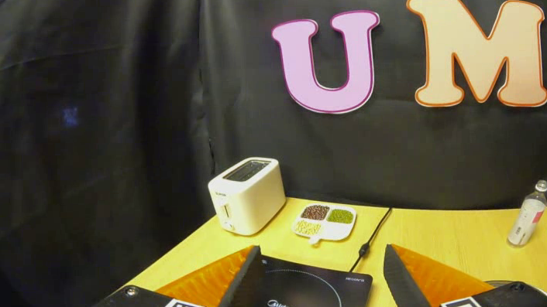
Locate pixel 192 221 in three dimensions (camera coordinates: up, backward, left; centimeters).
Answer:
(-27.3, -82.8, 29.7)

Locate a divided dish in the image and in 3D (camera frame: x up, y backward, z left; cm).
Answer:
(325,220), at (-20.2, -61.9, -12.9)

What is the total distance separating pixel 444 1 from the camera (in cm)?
34.9

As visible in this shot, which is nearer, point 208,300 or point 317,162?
point 208,300

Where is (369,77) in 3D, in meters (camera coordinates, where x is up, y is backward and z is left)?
(0.211, -0.545, -0.228)

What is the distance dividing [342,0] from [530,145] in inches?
25.83

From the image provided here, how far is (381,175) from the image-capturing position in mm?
634

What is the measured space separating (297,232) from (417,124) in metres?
0.426

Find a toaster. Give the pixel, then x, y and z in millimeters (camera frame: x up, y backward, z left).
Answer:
(247, 195), at (-112, -580, 64)

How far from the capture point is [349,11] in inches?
19.69

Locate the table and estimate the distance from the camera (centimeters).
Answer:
(468, 240), 41.8 centimeters

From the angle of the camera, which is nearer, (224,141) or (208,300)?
(208,300)

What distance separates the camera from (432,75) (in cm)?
44.5

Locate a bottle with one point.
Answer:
(528, 218)

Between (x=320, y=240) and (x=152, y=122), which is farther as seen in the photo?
(x=152, y=122)

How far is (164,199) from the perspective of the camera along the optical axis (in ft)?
2.378

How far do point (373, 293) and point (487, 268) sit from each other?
0.257m

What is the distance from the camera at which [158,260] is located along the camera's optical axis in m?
0.535

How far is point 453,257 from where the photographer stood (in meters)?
0.389

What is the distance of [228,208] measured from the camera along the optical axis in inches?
23.06

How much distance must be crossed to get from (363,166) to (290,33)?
47.3cm
